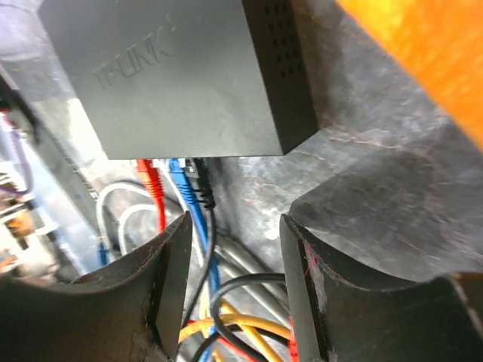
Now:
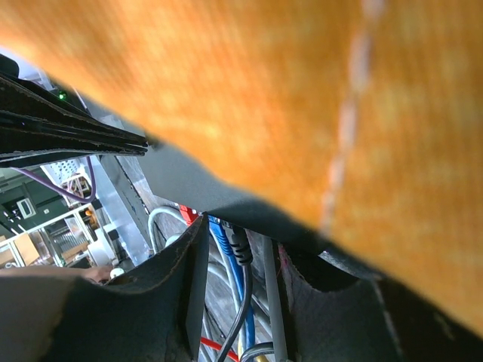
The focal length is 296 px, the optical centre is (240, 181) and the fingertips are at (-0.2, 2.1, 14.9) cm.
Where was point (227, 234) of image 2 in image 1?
[191, 180]
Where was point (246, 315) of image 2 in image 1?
[211, 266]
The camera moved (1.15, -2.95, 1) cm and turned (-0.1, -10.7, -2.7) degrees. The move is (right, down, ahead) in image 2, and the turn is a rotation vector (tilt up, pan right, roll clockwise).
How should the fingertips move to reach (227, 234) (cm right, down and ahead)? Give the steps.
Same point in image 1: (191, 180)
Lens distortion: small
With the camera's turn undone = (191, 180) rotated by (0.1, 10.7, 2.7) degrees = (247, 179)
Shift in y = 179 - 234 = -55 px
Pixels from centre = 179 - 181 = -2 px
Depth = (focal length × move down - pixels from centre × move ahead) / shift = (296 × (-2.95) - (-2) × 1) / (-55) = (-873.2 - (-2)) / (-55) = -871.2 / (-55) = 15.8 cm
Right of the camera = (x - centre x) × depth / focal length = (227 - 240) × 15.8 / 296 = -0.7 cm
Down from the camera = (y - centre y) × depth / focal length = (234 - 181) × 15.8 / 296 = 2.8 cm
From the fingertips = (right, down, depth) - fingertips = (-0.7, 2.8, 15.8) - (-0.2, 2.1, 14.9) = (-0.5, 0.7, 0.9) cm
Between the fingers? maybe
